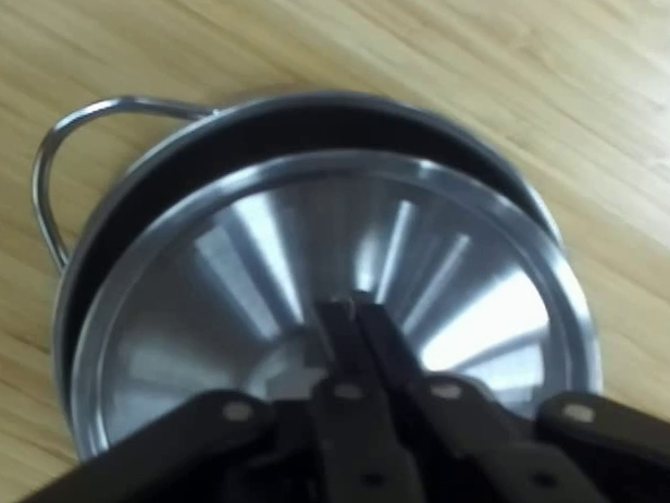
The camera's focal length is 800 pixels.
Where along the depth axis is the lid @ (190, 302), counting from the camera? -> ~175 mm
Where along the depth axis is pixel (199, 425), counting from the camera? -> ~114 mm
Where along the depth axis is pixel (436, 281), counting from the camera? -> ~179 mm
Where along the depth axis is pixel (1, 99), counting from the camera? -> ~204 mm
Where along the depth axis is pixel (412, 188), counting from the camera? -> ~175 mm
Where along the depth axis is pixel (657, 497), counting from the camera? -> ~117 mm
